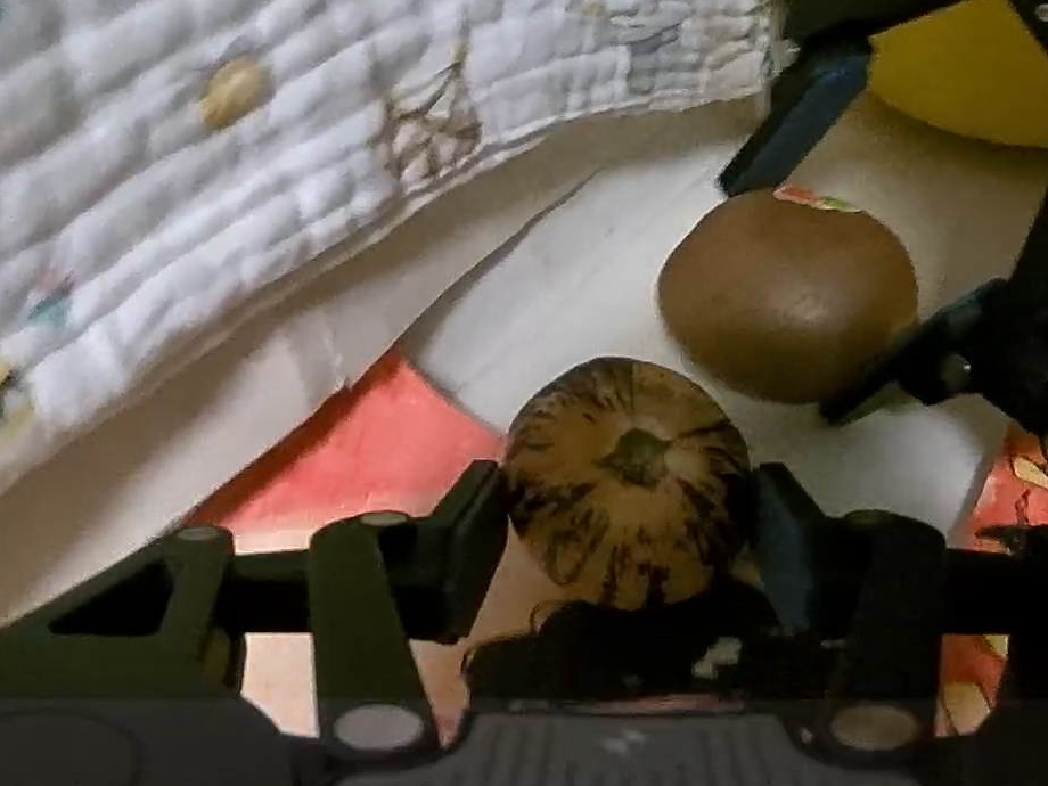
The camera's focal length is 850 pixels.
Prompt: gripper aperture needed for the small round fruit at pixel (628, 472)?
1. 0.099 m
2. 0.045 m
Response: 2

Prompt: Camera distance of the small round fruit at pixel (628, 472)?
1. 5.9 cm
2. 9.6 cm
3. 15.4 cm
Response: 3

